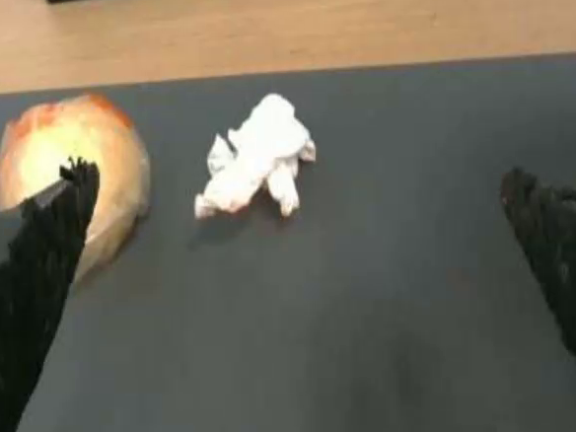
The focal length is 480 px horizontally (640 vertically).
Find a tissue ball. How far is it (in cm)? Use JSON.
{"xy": [256, 156], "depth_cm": 25.5}
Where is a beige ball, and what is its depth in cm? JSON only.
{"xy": [113, 165], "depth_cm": 25.6}
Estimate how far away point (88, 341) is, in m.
0.239
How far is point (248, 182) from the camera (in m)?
0.248
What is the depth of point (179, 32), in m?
0.430
